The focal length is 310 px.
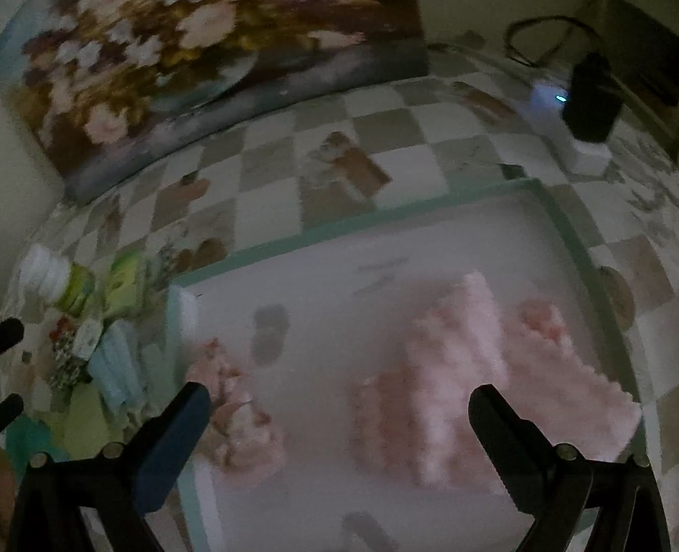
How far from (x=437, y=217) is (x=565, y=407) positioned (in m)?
0.156

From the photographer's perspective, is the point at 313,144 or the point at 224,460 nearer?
the point at 224,460

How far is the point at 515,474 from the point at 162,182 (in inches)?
17.16

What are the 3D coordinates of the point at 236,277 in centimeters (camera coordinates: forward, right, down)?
(23.2, -8.0, 0.1)

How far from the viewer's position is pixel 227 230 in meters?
0.272

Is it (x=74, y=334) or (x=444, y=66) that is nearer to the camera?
(x=74, y=334)

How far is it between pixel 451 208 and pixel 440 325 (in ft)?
0.309

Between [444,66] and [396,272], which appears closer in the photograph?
[396,272]

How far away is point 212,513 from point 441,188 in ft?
1.007

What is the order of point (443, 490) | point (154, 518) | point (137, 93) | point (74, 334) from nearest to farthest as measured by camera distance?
point (443, 490)
point (154, 518)
point (74, 334)
point (137, 93)

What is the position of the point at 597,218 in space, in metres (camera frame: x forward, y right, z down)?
(0.198, 0.225, -0.054)

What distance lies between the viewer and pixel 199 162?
340 mm

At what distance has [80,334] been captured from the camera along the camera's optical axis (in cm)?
21.7

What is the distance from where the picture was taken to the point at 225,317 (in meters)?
0.228

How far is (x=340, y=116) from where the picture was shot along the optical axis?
0.311m

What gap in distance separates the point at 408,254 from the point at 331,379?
0.101 m

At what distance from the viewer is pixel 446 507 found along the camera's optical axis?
13.9cm

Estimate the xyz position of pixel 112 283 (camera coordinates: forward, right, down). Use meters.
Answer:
(0.259, -0.235, 0.004)

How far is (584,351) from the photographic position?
0.154 meters

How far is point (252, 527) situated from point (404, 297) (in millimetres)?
193

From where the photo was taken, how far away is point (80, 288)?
0.256 meters

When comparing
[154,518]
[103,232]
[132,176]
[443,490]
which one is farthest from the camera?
[132,176]

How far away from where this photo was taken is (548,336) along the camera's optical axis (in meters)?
0.156
